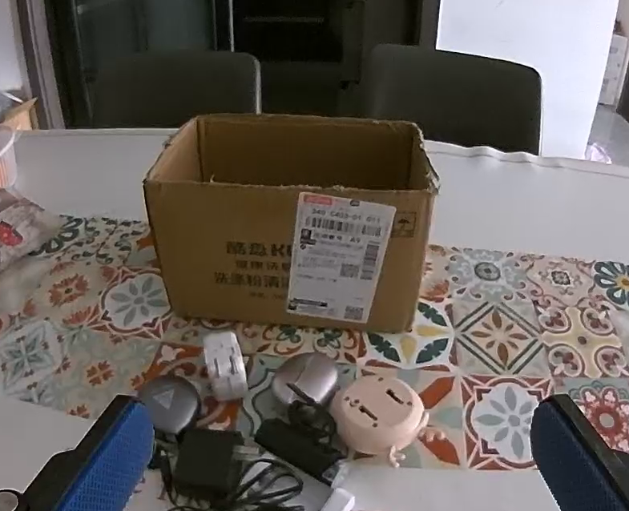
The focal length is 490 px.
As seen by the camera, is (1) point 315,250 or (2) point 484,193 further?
(2) point 484,193

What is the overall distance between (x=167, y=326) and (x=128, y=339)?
0.041 meters

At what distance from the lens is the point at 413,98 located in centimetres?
95.1

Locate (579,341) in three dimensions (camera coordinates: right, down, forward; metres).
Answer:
(0.270, 0.088, 0.449)

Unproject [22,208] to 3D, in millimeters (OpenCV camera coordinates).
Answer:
(-374, -61, 552)

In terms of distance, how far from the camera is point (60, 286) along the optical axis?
521 millimetres

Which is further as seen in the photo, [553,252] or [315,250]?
[553,252]

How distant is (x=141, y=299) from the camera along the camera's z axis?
50.5 centimetres

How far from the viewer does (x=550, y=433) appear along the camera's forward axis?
97 mm

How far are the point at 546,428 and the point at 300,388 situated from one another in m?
0.295

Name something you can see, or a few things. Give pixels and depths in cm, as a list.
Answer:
- pink round case (379, 410): 35.5 cm
- silver rounded case (308, 377): 39.1 cm
- grey rounded case (169, 401): 36.9 cm
- open cardboard box (290, 223): 39.8 cm
- black charger (206, 460): 33.0 cm
- patterned tile runner (574, 336): 45.5 cm

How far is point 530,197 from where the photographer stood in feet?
2.218

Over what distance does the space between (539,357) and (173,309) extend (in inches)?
14.26

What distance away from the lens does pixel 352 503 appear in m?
0.319

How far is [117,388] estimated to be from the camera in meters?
0.410

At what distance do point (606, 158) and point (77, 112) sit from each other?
7.683 feet

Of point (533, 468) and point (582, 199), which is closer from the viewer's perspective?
point (533, 468)

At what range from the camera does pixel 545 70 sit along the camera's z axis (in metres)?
1.469
